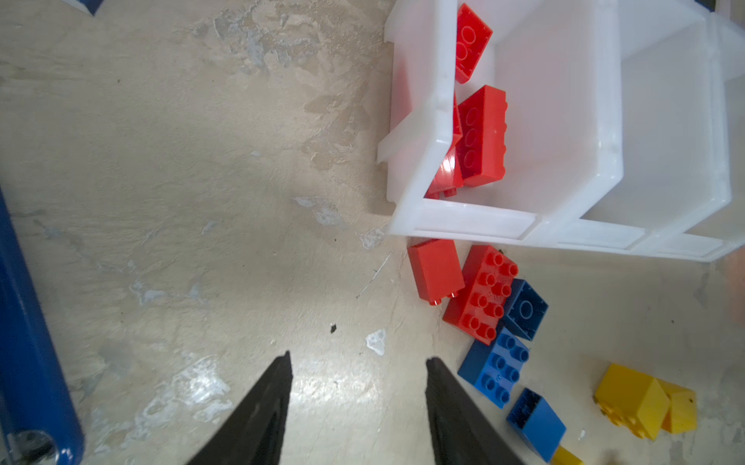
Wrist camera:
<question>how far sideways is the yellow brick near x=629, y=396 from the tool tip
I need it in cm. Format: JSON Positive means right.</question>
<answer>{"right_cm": 24.1}</answer>
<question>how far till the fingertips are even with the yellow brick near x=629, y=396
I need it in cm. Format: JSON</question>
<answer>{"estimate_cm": 7.9}</answer>
